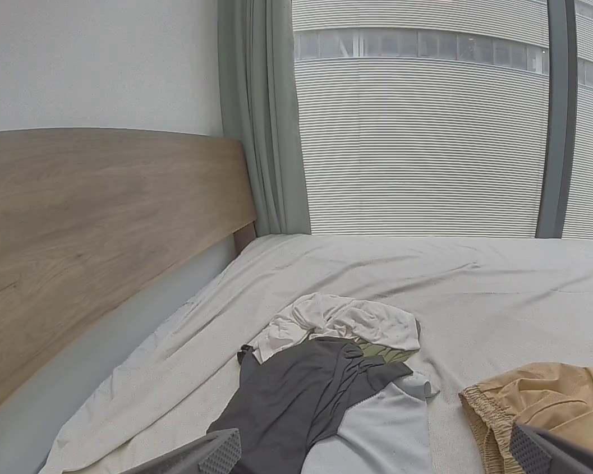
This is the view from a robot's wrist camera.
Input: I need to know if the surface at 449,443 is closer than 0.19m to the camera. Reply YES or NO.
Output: NO
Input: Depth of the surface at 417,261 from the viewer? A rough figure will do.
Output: 97cm
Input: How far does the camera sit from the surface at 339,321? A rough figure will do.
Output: 57cm
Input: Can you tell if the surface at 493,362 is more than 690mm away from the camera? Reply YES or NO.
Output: NO
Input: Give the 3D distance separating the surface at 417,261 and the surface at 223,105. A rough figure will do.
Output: 113cm
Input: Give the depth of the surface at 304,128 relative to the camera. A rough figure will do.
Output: 148cm
